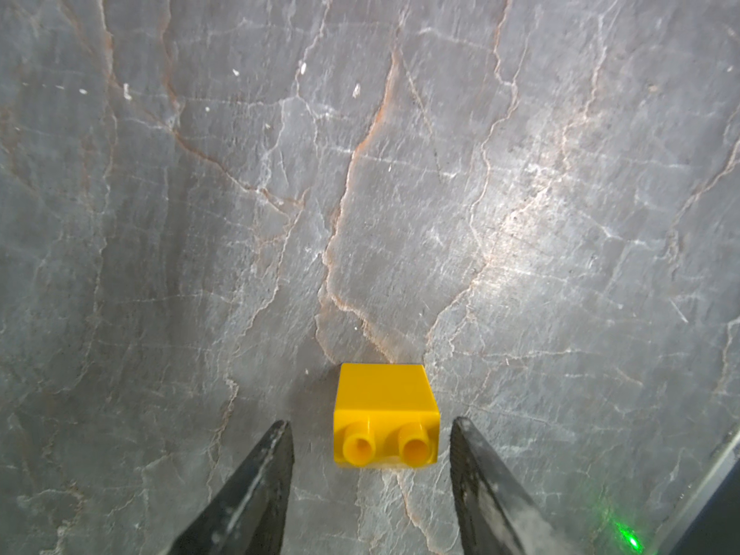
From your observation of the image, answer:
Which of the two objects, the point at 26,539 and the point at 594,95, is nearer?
the point at 594,95

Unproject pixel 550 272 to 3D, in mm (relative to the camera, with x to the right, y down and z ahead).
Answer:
(66, -2, 113)

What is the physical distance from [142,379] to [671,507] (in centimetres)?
21.9

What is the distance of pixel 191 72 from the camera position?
0.325ft

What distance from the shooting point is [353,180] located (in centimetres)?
10.6

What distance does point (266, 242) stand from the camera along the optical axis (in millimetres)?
110

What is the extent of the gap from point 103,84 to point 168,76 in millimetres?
21

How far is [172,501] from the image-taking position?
129 mm

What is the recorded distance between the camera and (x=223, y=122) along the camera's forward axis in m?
0.102

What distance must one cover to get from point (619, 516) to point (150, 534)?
19.5cm

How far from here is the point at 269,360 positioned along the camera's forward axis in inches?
4.65

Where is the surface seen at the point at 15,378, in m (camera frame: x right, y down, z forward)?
(-0.134, 0.036, 0.118)

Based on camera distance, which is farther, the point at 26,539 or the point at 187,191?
the point at 26,539

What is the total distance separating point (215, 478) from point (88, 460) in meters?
0.050

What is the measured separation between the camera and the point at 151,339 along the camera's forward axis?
4.57 inches

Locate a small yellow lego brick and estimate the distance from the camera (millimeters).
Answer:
(383, 415), 90 millimeters

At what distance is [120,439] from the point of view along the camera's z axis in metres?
0.124
